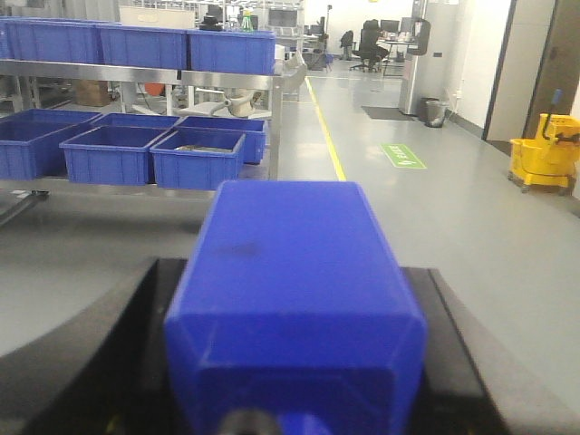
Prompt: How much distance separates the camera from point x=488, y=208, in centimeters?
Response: 281.4 cm

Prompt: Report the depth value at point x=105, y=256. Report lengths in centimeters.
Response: 206.6 cm

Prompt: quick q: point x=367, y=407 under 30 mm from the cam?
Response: nope

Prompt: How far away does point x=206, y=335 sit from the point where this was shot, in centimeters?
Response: 7.0 cm

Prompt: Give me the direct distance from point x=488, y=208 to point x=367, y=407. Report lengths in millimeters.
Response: 3034 mm

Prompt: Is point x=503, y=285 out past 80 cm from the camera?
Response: yep

